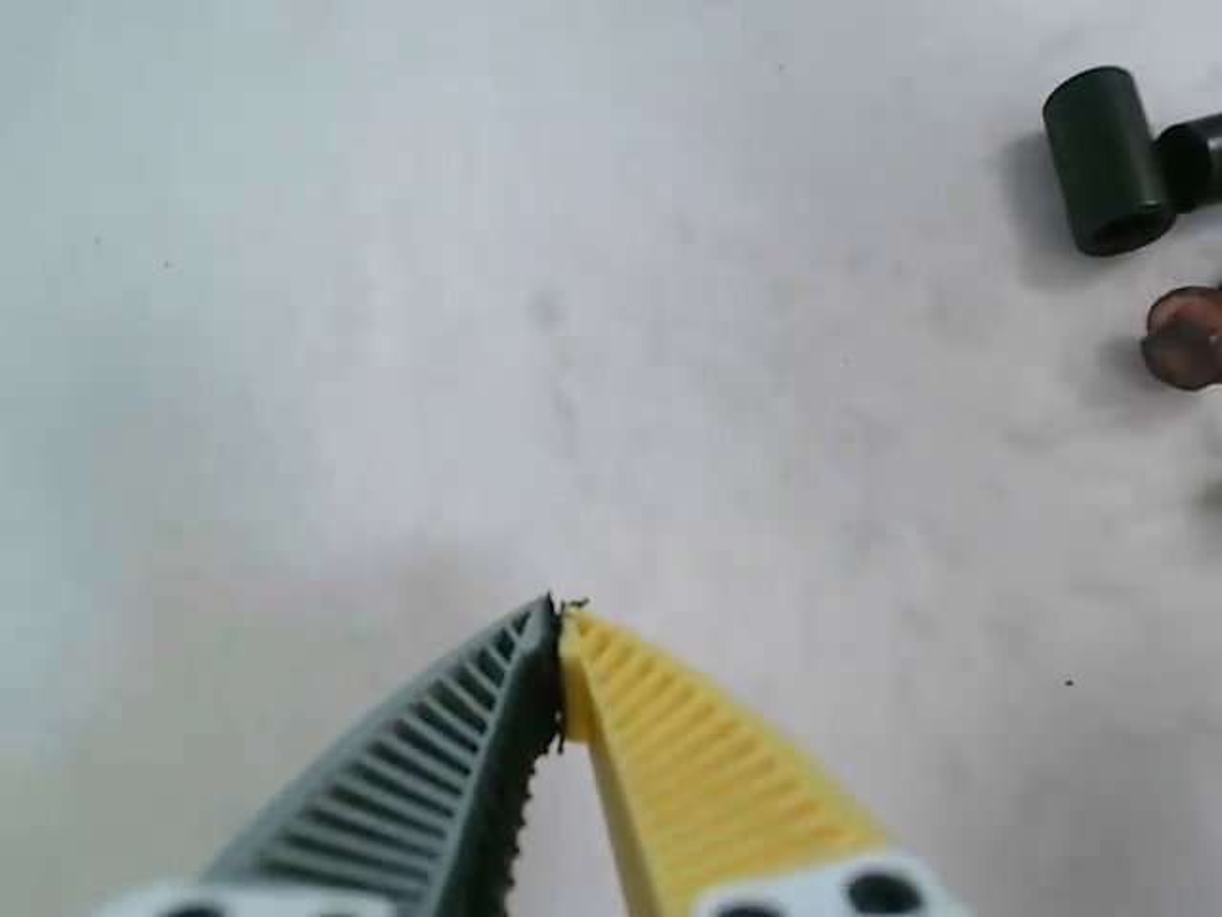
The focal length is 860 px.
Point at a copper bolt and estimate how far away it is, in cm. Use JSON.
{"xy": [1180, 344], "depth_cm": 16.3}
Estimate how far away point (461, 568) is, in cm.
16.7
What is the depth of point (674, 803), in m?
0.092
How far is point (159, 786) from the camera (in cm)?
16.1
